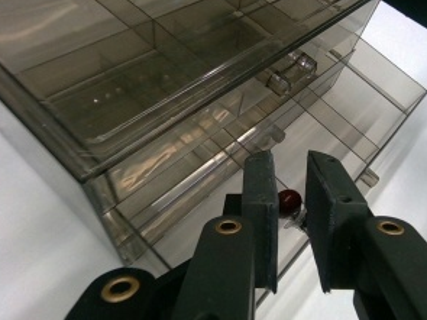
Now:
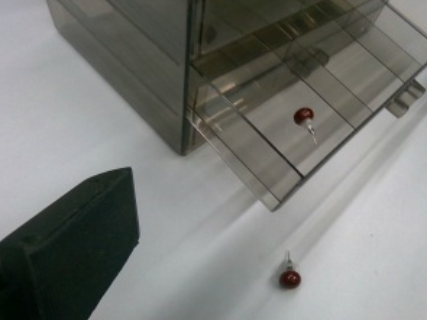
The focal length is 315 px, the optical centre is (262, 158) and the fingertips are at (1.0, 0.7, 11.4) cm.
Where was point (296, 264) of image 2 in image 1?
out of view
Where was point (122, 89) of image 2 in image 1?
[61, 195]
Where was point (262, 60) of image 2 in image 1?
[204, 166]
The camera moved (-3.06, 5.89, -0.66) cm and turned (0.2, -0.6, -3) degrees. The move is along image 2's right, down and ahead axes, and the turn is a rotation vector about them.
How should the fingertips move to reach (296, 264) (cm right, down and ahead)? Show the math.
Same point in image 1: out of view, so can't triangulate
Estimated depth: about 17.5 cm
Right of the camera = (x - centre x) * depth / focal length = (296 - 262) * 17.5 / 315 = 1.9 cm
Down from the camera = (y - centre y) * depth / focal length = (264 - 158) * 17.5 / 315 = 5.9 cm
From the fingertips = (right, down, depth) - fingertips = (1.9, 5.9, 17.5) - (1.0, 0.7, 11.4) = (0.9, 5.2, 6.1) cm
Between the fingers? no
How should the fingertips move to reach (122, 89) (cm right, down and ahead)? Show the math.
Same point in image 1: (61, 195)
Lens distortion: small
Without the rotation = (61, 195) rotated by (-0.2, 0.6, 3) degrees = (64, 185)
Parallax in y = 185 - 89 = 96 px
Pixels from centre = 185 - 158 = 27 px
Depth = (focal length * move down - pixels from centre * move ahead) / parallax = (315 * 5.89 - 27 * (-0.66)) / 96 = (1855.35 - (-17.82)) / 96 = 1873.17 / 96 = 19.5 cm
Right of the camera = (x - centre x) * depth / focal length = (122 - 262) * 19.5 / 315 = -8.7 cm
Down from the camera = (y - centre y) * depth / focal length = (89 - 158) * 19.5 / 315 = -4.3 cm
From the fingertips = (right, down, depth) - fingertips = (-8.7, -4.3, 19.5) - (1.0, 0.7, 11.4) = (-9.7, -5.0, 8.1) cm
Between the fingers? no
